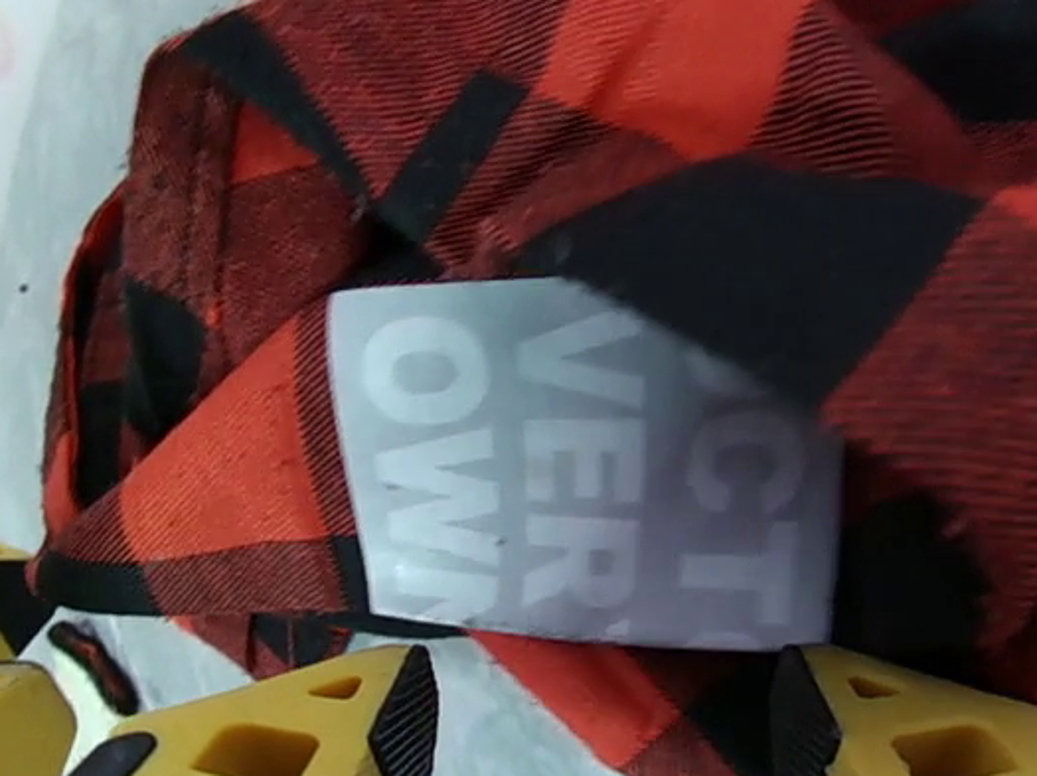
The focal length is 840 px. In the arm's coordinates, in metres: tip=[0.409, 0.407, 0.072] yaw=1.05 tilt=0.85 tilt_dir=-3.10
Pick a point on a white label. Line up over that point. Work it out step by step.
White label: pixel (577, 496)
Going straight down, the gripper lands at: (662, 661)
Error right in the image ≈ -0.009 m
Error up in the image ≈ 0.022 m
Image right, in the arm's axes = (cos(yaw), sin(yaw)) = (cos(1.05), sin(1.05)) = (0.498, 0.867)
Image up, in the arm's axes = (-sin(yaw), cos(yaw)) = (-0.867, 0.498)
Move = error right * image right + error up * image up = -0.009 * (0.498, 0.867) + 0.022 * (-0.867, 0.498) = (-0.024, 0.003) m
New position = tip + move = (0.409, 0.407) + (-0.024, 0.003) = (0.385, 0.410) m
Length of the move = sqrt((-0.024)^2 + 0.003^2) = 0.024 m
Lined up before moving (within 0.02 m)? 0.024 >= 0.02, so no
